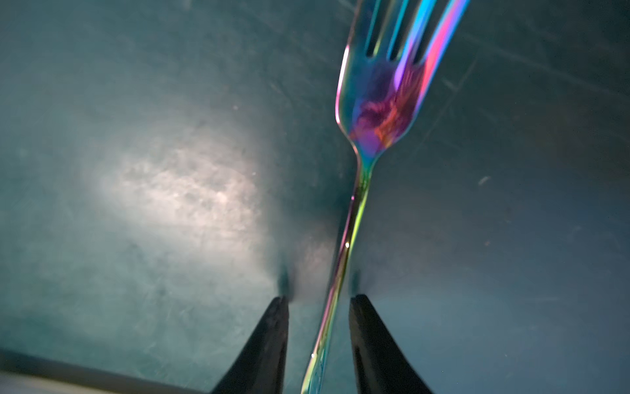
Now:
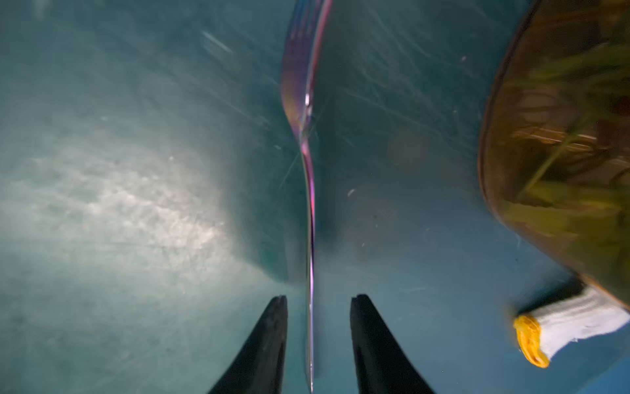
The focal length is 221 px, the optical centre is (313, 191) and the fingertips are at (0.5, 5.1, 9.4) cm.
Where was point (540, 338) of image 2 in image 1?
out of view
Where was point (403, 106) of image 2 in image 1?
[577, 64]
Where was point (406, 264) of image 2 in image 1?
[537, 268]
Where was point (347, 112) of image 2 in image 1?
[495, 80]
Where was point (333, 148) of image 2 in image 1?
[470, 127]
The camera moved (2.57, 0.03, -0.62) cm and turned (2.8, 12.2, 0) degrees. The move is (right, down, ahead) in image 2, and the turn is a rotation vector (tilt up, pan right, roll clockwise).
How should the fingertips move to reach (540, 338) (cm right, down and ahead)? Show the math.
Same point in image 1: out of view, so can't triangulate
Depth by eye ≈ 17.1 cm
Right of the camera ≈ 17.6 cm
Down from the camera ≈ 10.7 cm
Offset = (right, down, depth) - fingertips = (17.6, 10.7, 17.1) - (0.5, 5.1, 9.4) = (17.1, 5.6, 7.7) cm
If I closed now, would that point be between the fingertips? no
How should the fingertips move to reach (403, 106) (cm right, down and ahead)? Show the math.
Same point in image 1: (577, 64)
Lens distortion: small
With the camera's turn undone = (577, 64) rotated by (-2.8, -12.2, 0) degrees = (481, 100)
Parallax in x = 481 - 403 = 78 px
Pixels from centre = 481 - 313 = 168 px
Depth = (focal length × move right - pixels from centre × move ahead) / parallax = (221 × 2.57 - 168 × (-0.62)) / 78 = (567.97 - (-104.16)) / 78 = 672.13 / 78 = 8.6 cm
Right of the camera ≈ 3.5 cm
Down from the camera ≈ -3.1 cm
Offset = (right, down, depth) - fingertips = (3.5, -3.1, 8.6) - (0.5, 5.1, 9.4) = (3.0, -8.2, -0.8) cm
If I closed now, would that point be between the fingertips? no
